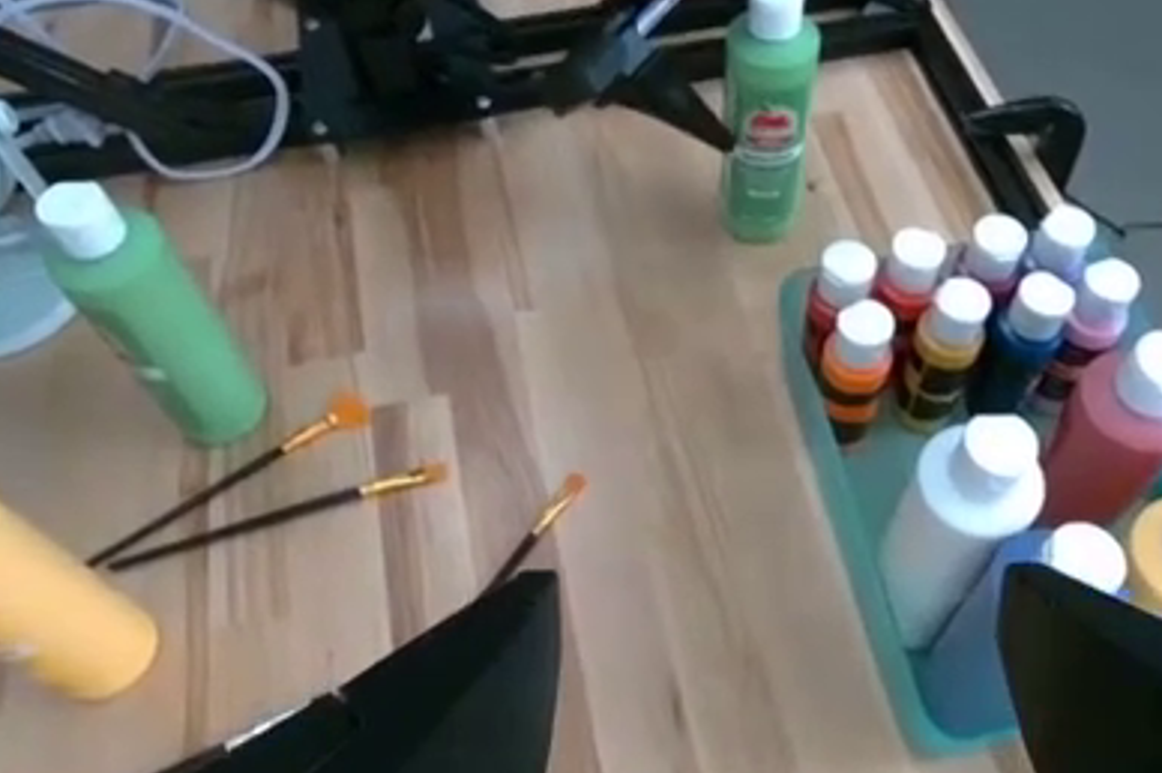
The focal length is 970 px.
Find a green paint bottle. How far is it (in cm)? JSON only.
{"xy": [777, 34], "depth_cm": 49.4}
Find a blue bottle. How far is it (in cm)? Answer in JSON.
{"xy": [962, 669], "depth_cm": 39.3}
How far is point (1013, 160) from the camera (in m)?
0.637
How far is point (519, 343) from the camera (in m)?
0.570
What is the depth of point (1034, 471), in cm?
36.7
